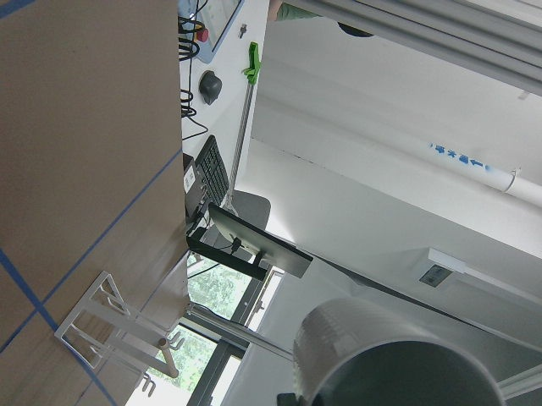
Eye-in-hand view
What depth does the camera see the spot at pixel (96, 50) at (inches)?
18.7 inches.
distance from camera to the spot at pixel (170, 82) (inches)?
I'd estimate 26.4 inches.
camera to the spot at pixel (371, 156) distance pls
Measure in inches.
98.6 inches.
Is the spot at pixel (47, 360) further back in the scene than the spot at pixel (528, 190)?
No
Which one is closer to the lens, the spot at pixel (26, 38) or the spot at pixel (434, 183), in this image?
The spot at pixel (26, 38).
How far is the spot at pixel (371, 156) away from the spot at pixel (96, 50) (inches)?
It comes to 86.7 inches.
